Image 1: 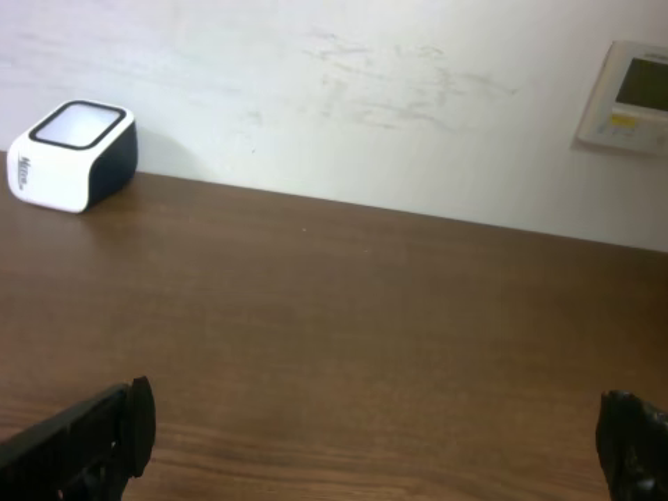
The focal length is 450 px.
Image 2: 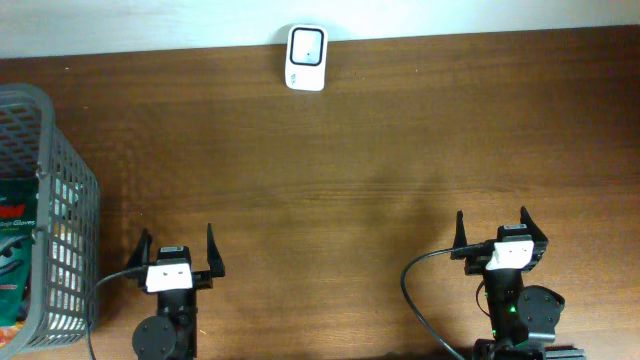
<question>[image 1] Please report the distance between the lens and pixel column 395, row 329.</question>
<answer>0.405 m</answer>
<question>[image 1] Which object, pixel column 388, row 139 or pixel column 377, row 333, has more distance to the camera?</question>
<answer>Pixel column 388, row 139</answer>
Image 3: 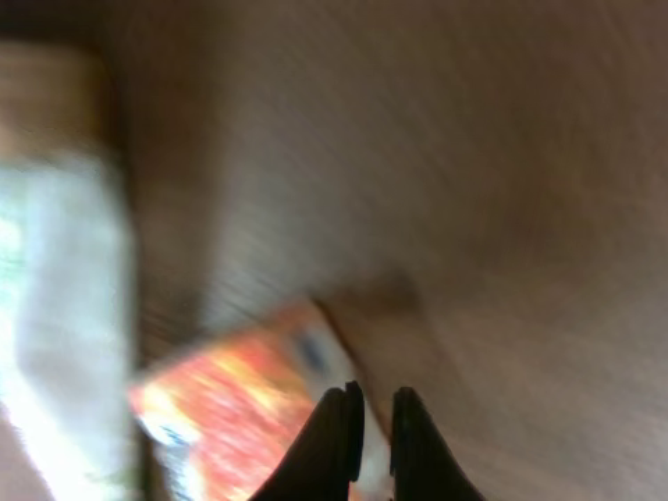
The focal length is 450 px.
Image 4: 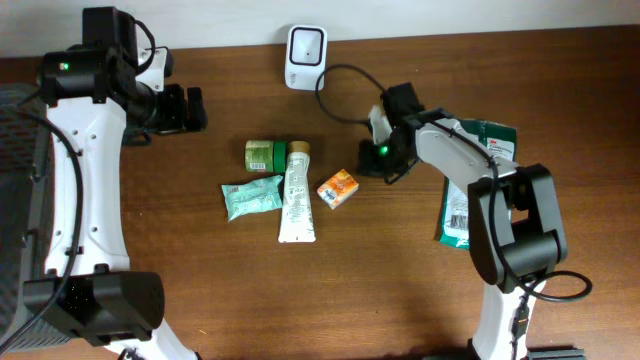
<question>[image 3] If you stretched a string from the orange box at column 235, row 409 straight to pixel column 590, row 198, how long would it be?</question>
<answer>0.110 m</answer>
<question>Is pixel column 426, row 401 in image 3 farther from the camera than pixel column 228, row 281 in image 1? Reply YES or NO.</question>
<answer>NO</answer>
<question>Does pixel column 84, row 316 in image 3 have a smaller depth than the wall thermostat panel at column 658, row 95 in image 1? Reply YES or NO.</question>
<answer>YES</answer>
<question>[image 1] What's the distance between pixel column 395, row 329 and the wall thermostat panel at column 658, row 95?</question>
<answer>0.472 m</answer>
